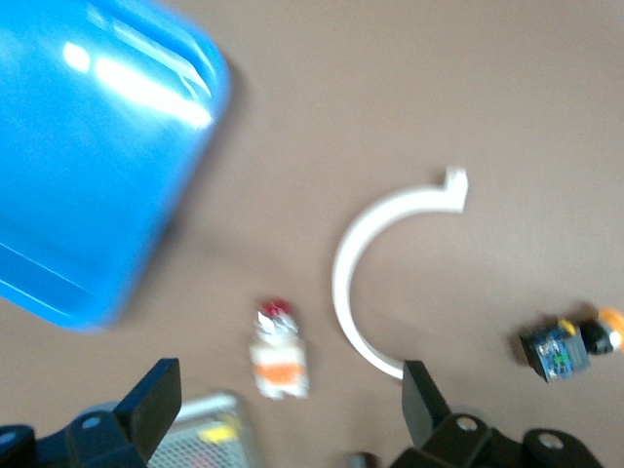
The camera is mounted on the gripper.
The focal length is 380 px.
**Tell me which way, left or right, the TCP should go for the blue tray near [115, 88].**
Left.

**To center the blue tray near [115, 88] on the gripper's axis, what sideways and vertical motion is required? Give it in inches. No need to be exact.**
6 in to the left, 7 in up.

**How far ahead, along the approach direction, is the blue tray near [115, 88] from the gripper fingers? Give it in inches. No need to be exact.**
About 6 in.

